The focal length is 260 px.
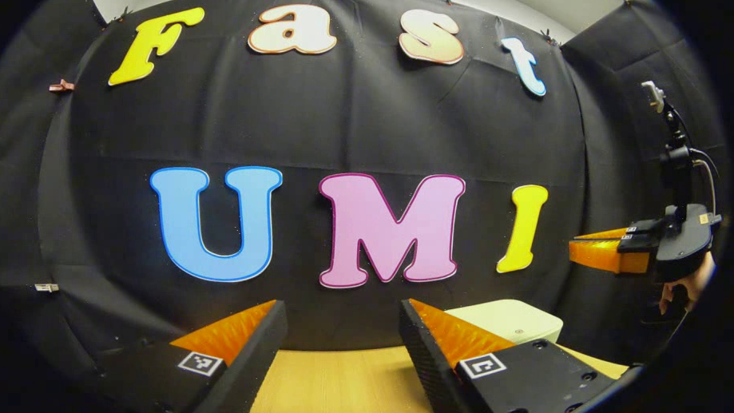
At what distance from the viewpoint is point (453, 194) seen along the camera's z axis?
1.942ft

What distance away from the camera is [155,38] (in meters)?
0.41

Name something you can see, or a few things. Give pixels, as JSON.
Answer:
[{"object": "wooden desktop", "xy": [340, 406]}, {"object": "garbage bin", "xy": [508, 318]}]

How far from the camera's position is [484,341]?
9.1 cm

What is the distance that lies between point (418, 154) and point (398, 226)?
7.63 inches

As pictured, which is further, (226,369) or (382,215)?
(382,215)

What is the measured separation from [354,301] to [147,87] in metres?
0.86

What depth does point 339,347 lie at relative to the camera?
0.63 m

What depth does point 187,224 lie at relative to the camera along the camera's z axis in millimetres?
474

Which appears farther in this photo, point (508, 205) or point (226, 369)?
point (508, 205)

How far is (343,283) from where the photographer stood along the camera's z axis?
1.905ft

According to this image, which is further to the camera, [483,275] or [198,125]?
[483,275]

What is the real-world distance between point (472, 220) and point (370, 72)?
0.48m

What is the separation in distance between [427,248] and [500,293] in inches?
12.55

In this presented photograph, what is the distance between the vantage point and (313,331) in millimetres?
604

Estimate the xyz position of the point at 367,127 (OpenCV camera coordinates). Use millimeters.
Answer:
(2, -202, 553)

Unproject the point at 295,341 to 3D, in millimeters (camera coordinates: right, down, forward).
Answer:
(-189, 436, 609)

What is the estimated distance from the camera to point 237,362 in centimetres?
7.1
